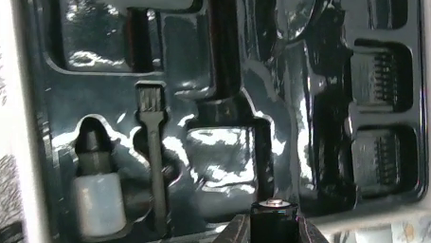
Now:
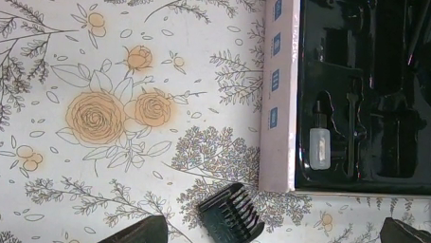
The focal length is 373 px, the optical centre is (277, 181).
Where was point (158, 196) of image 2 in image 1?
out of view
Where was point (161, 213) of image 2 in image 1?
out of view
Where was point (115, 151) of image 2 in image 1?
out of view
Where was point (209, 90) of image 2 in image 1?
out of view
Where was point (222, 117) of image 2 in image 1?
out of view
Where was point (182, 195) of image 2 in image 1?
out of view
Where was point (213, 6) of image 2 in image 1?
out of view
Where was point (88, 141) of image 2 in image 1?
out of view
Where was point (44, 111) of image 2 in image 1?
out of view
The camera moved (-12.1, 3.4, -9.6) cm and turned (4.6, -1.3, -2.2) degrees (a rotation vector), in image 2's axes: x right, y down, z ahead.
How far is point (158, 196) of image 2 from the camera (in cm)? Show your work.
Match in image 1: out of view, so can't triangulate
Depth by eye ≈ 28.8 cm
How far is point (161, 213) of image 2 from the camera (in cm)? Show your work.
Match in image 1: out of view, so can't triangulate
Depth by eye ≈ 28.9 cm
